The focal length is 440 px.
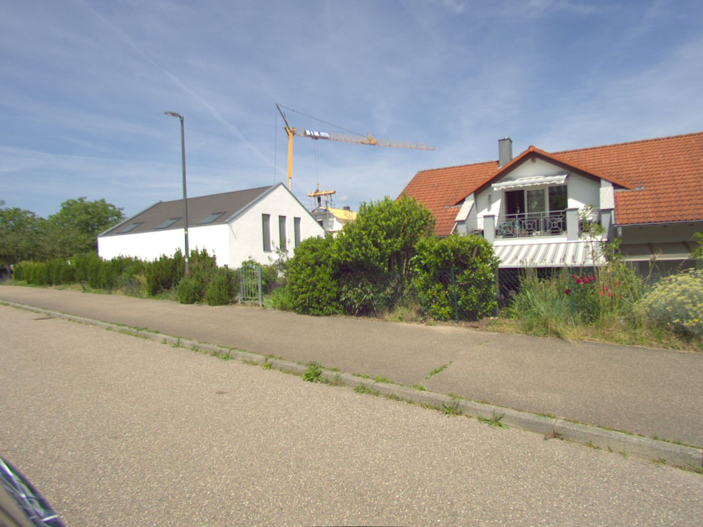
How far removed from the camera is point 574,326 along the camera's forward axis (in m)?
7.21

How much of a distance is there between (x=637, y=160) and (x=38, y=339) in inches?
799

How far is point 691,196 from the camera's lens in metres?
13.7

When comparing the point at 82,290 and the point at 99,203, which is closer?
the point at 82,290

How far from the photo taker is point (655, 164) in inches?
639

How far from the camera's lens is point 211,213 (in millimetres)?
28148

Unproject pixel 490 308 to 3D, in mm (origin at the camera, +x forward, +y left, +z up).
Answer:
(9537, -3049, -952)

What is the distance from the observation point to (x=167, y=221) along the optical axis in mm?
29953

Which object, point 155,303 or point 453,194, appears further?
point 453,194

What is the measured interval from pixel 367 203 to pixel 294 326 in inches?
127

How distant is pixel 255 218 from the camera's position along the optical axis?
1055 inches

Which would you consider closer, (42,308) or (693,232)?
(693,232)

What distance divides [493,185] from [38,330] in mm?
15953

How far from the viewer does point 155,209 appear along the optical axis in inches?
1343

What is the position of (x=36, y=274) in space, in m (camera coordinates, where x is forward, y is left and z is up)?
(28.79, 20.34, -0.68)

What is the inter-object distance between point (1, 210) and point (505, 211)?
48.2 m

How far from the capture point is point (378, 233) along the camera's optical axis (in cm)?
932

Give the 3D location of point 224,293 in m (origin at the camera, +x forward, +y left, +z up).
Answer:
(13.33, 3.82, -0.89)

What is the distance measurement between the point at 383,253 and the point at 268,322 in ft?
9.94

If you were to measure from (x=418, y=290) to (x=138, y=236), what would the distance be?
24786 mm

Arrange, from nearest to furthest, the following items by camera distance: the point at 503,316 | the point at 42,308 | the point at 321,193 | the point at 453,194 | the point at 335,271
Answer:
the point at 503,316 → the point at 335,271 → the point at 42,308 → the point at 453,194 → the point at 321,193

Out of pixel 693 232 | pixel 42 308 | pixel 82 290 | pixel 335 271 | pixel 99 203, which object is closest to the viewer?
pixel 335 271

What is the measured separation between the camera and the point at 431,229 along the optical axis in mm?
10268
